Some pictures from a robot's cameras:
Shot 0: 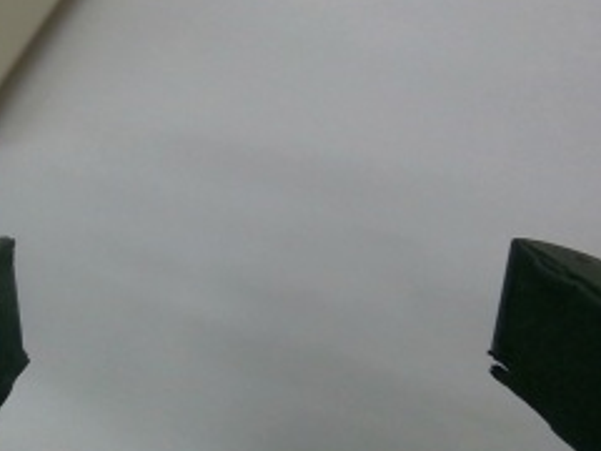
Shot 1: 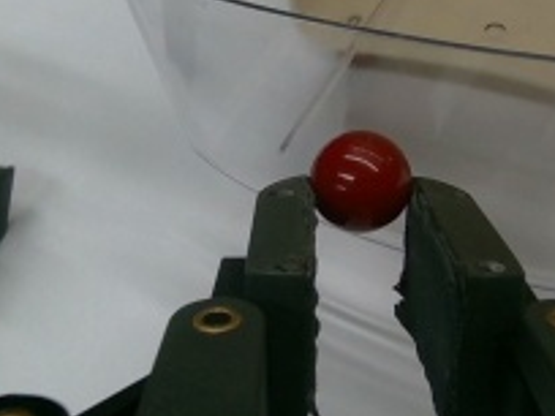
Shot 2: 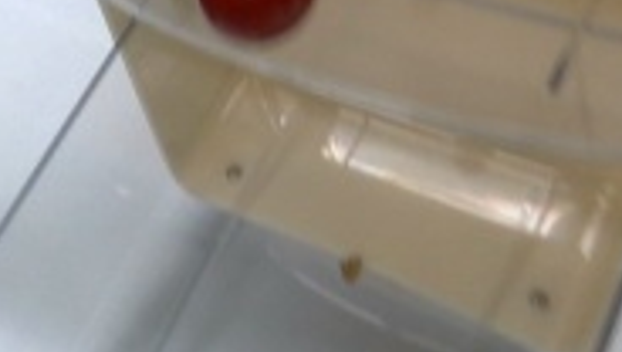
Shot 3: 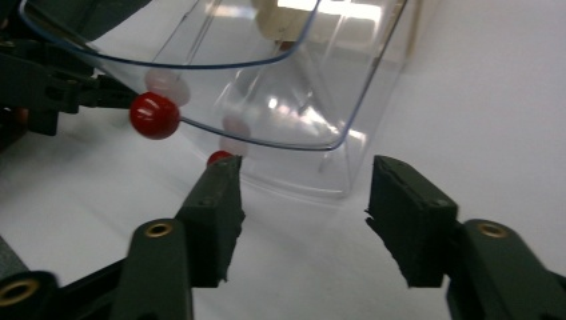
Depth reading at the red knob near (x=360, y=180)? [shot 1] Roughly 106 mm.
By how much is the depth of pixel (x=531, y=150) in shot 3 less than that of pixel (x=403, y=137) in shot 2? 83 mm.
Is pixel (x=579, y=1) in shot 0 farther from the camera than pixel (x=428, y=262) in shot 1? Yes.
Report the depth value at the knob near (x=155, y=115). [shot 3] Roughly 115 mm.
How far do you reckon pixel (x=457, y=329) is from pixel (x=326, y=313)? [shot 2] Roughly 37 mm.
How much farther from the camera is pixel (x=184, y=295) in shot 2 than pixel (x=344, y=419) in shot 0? 78 mm.
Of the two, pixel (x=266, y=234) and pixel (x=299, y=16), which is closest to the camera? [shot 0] Pixel (x=266, y=234).
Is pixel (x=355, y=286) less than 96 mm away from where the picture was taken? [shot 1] No.
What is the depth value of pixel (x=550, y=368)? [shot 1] Roughly 61 mm.
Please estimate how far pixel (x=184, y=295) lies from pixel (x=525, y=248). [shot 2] Roughly 101 mm.
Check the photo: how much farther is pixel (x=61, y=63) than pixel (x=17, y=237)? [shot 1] Roughly 45 mm.
